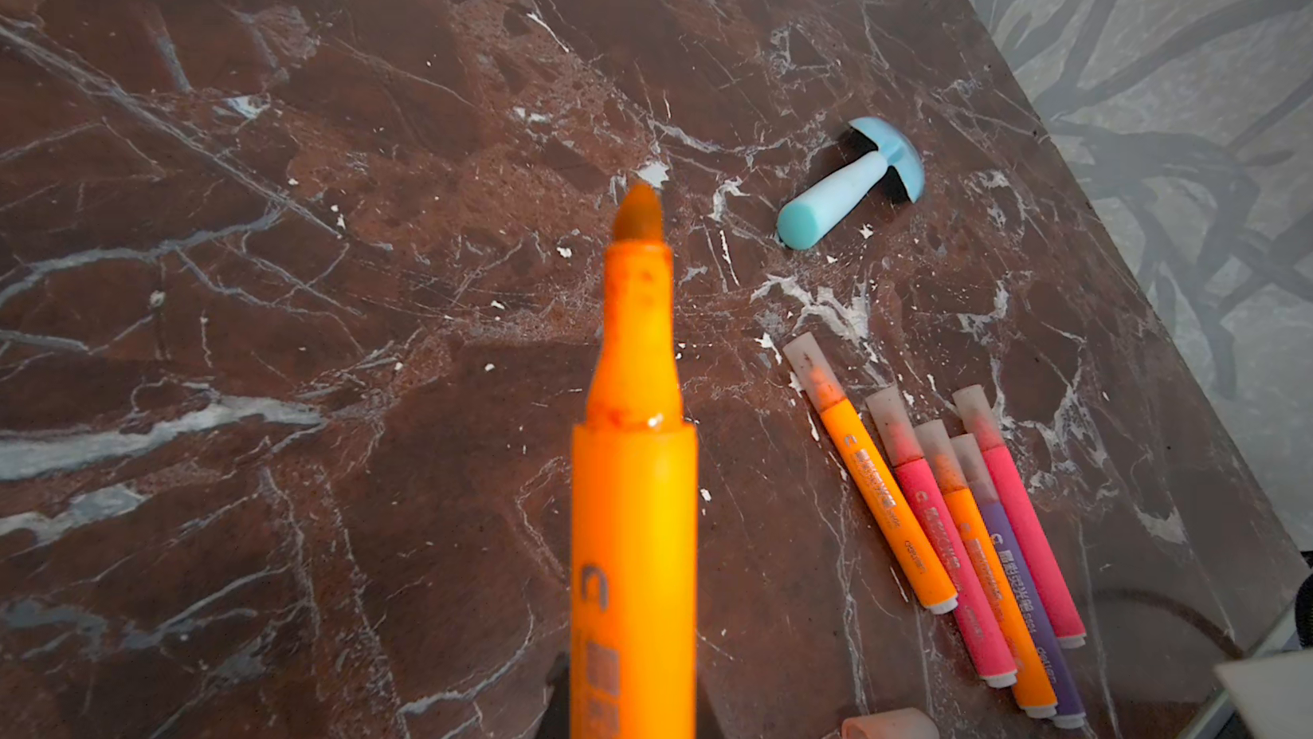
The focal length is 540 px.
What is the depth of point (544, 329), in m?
0.215
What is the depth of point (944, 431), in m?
0.283
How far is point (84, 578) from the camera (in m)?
0.131
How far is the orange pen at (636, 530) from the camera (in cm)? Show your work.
True size ~ 1.4 cm
Edges: (572, 530), (696, 531)
Apparent size = sqrt((696 - 572)**2 + (531 - 530)**2) = 124 px
Distance = focal length * true size / apparent size = 540 * 1.4 / 124 = 6.1 cm
